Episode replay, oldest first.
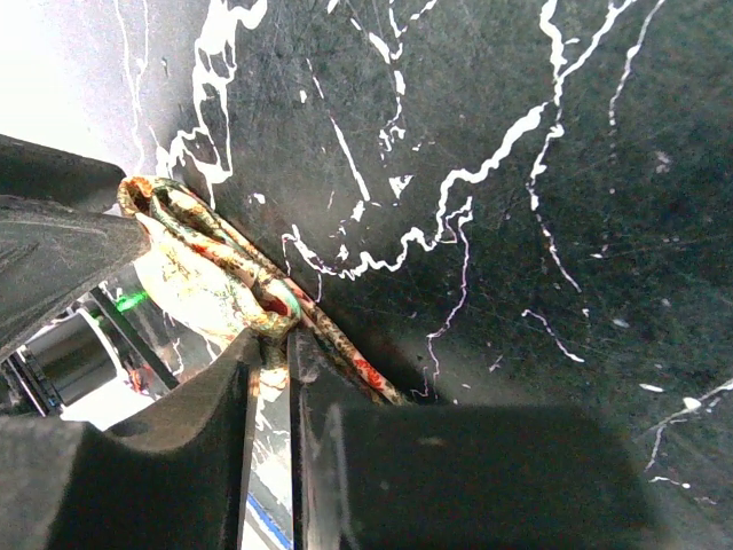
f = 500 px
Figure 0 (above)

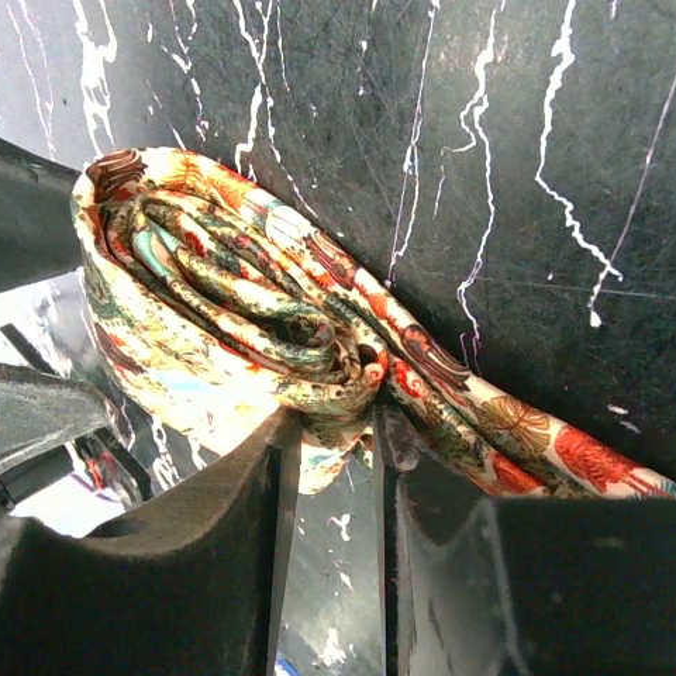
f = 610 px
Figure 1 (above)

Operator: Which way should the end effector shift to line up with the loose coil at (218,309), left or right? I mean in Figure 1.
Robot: Left.
